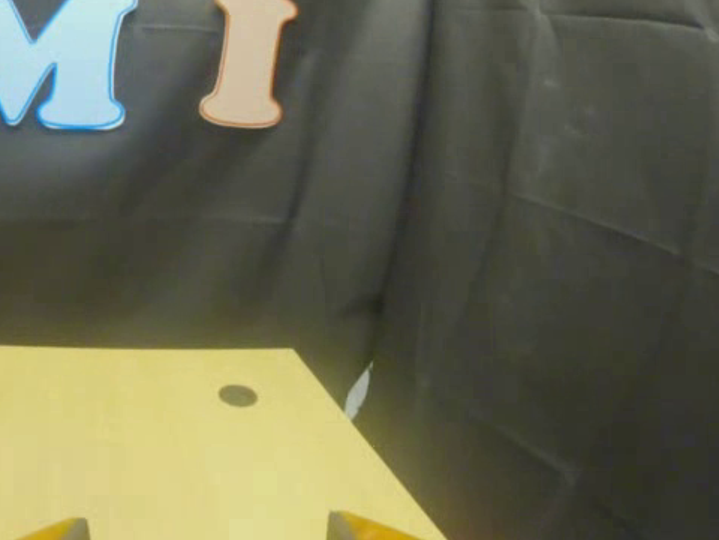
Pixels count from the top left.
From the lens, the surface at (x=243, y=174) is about 84.9 cm away.
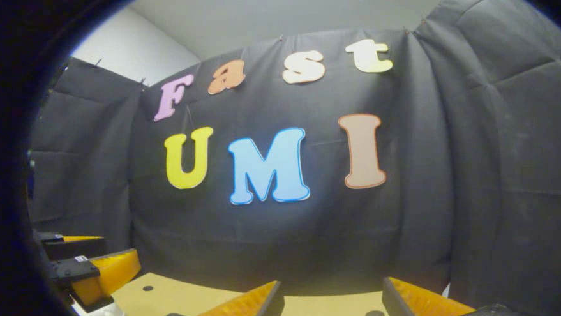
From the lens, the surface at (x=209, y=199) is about 88.5 cm away.
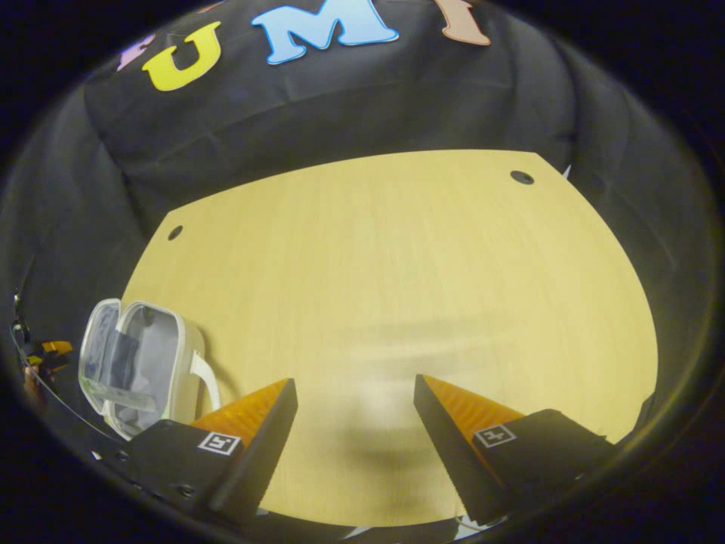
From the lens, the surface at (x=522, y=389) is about 19.4 cm away.
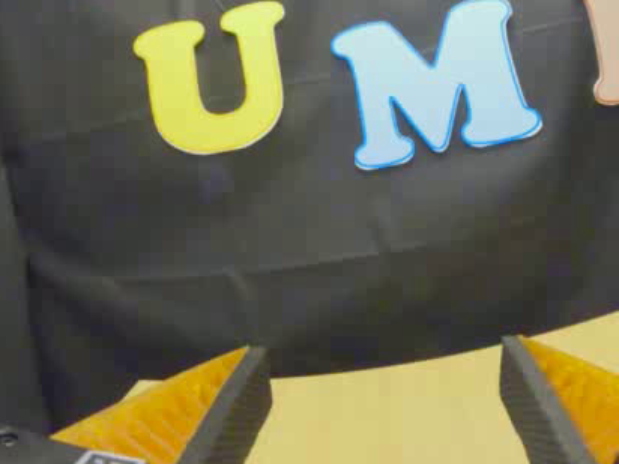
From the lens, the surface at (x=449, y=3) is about 60.0 cm away.
